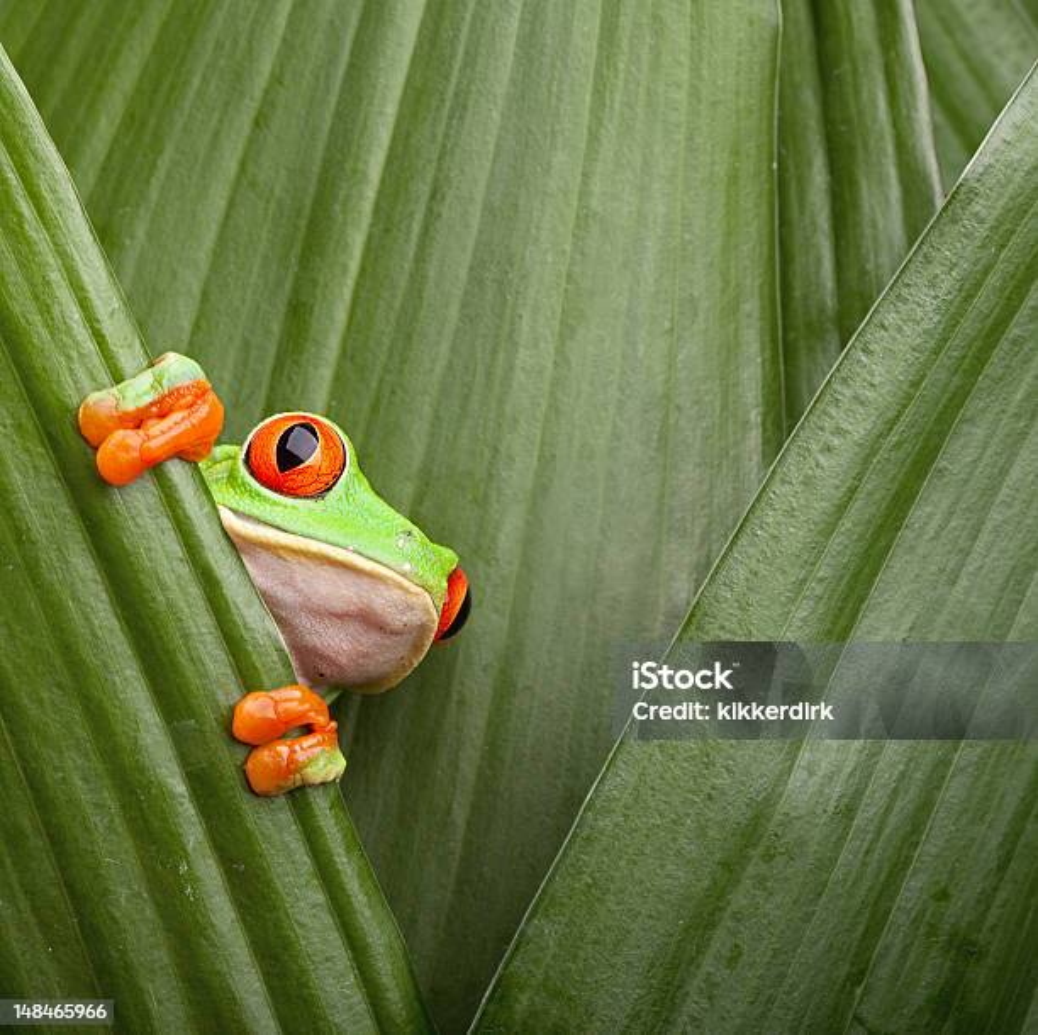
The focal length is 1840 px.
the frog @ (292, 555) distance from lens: 0.14m
